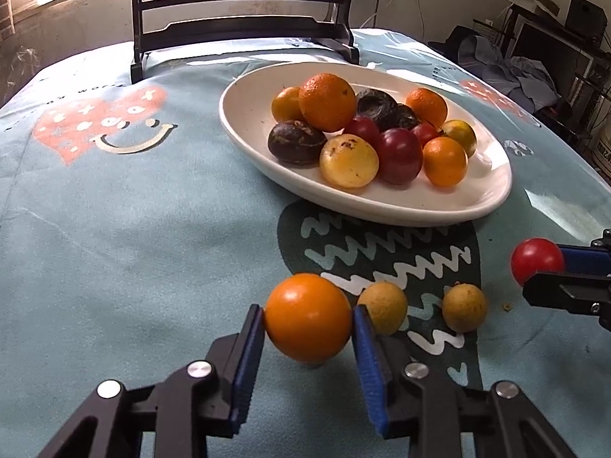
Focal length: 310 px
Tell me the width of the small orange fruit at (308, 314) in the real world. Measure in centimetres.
About 3.4 cm.
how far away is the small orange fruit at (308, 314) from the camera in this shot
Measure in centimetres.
Depth: 10.8 cm.
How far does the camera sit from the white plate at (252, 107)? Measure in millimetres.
About 260 mm from the camera.
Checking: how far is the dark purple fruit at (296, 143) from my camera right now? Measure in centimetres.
Looks like 20.0 cm.
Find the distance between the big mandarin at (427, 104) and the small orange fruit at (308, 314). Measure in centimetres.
Just about 25.4 cm.
